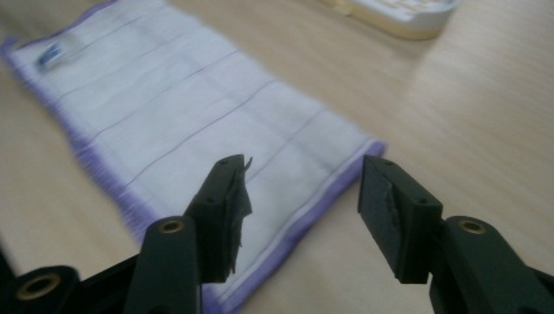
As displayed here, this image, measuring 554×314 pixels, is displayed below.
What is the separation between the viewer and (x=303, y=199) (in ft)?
0.544

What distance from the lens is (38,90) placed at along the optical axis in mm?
208

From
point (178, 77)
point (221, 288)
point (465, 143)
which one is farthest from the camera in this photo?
point (178, 77)

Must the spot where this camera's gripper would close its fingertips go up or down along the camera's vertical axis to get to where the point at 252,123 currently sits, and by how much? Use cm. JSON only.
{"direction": "up", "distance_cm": 2.9}

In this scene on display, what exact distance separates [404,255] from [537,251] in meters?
0.134

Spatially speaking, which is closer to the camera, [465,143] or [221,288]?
[221,288]

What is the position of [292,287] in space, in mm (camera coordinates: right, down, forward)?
(8, 64, 140)

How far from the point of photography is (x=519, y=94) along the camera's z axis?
21.4 cm

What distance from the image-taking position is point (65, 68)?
22.1 cm

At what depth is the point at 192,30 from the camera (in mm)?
248

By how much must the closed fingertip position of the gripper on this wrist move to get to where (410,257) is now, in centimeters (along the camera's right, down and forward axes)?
(2.6, 1.9, -3.9)

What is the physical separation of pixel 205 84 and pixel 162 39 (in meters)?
0.069

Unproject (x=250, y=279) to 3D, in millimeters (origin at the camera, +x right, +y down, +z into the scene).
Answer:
(-13, 61, 141)

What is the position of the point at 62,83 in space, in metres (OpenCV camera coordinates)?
(-0.162, -0.056, 0.212)

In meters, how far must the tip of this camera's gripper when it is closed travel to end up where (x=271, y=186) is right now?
0.060

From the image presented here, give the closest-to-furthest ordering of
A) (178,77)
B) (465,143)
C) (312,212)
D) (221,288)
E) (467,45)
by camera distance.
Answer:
(221,288)
(312,212)
(465,143)
(178,77)
(467,45)

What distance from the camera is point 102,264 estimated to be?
0.477 ft

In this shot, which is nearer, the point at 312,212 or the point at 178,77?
the point at 312,212

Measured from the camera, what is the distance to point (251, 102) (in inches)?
8.07

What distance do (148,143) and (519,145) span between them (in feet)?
0.809

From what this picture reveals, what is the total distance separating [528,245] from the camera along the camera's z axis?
0.502 ft

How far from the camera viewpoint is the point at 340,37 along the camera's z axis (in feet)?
0.809

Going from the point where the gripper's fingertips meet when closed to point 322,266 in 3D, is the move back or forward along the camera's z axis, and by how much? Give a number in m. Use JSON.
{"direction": "forward", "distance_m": 0.033}

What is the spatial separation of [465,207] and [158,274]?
17.3 cm

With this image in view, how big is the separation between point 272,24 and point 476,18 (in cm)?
19.3

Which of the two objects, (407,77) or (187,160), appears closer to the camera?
(187,160)

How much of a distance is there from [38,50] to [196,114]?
15.4 cm
